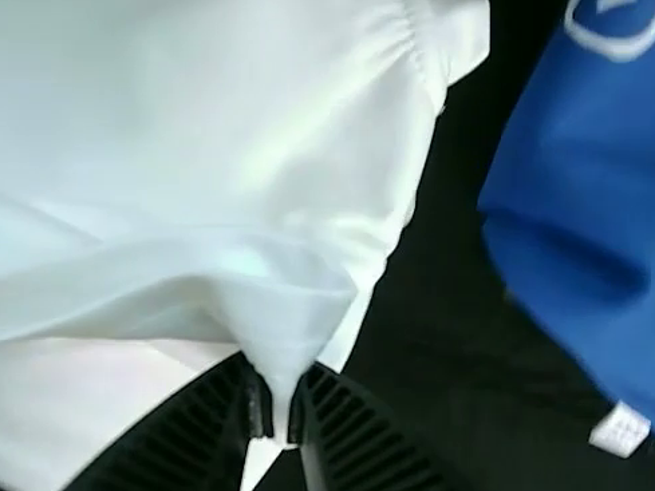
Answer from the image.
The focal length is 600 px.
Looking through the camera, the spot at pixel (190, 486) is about 9.0 cm away.
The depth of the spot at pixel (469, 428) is 24.8 cm.
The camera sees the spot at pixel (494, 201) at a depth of 17.8 cm.
